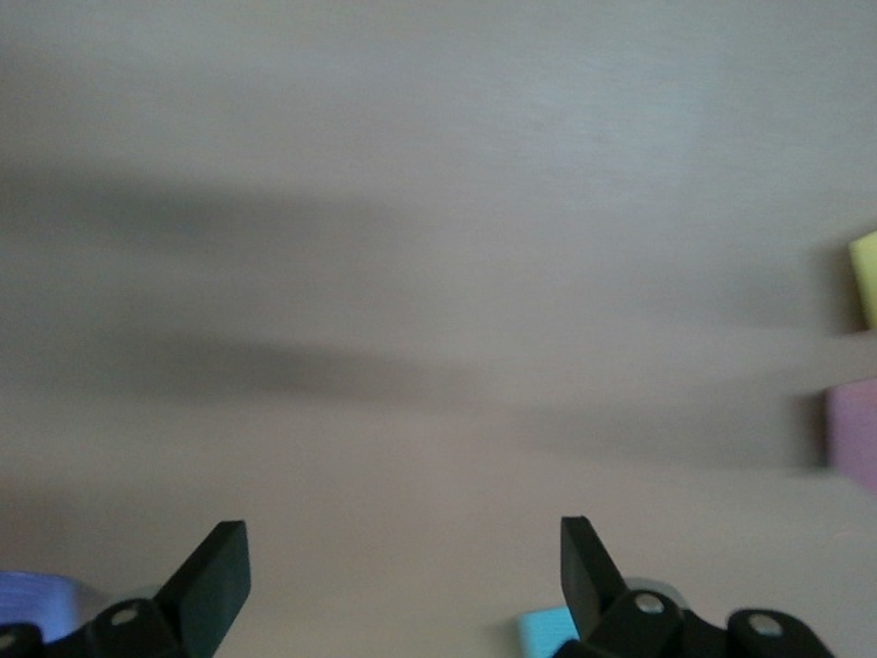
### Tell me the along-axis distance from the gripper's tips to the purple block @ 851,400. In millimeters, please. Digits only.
158

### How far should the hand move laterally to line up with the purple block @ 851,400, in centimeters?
26.4 to the right

